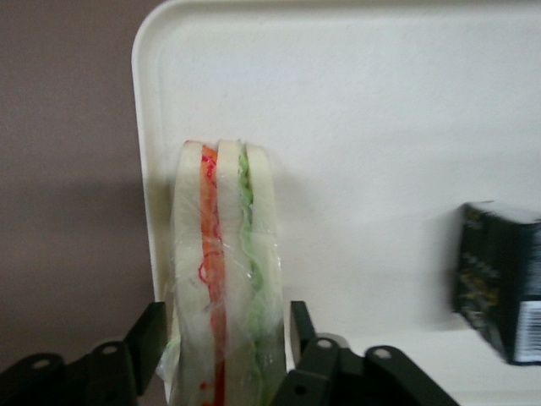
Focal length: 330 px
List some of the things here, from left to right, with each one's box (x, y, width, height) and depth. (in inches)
- white tray: [133, 0, 408, 406]; 7.6 in
- black box: [453, 201, 88, 164]; 6.6 in

